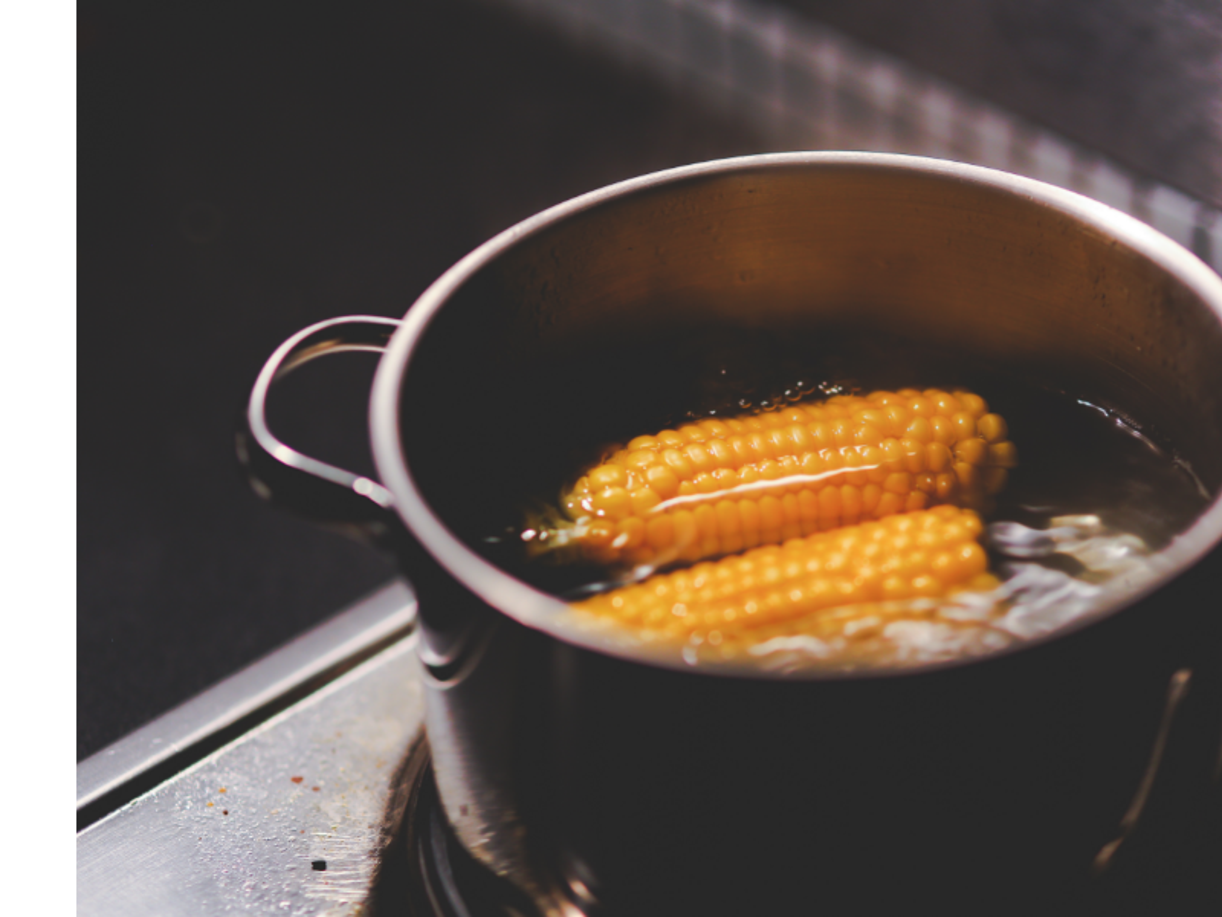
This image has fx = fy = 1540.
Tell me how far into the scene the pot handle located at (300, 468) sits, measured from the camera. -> From the lens, the pot handle located at (300, 468) is about 36.5 centimetres away.
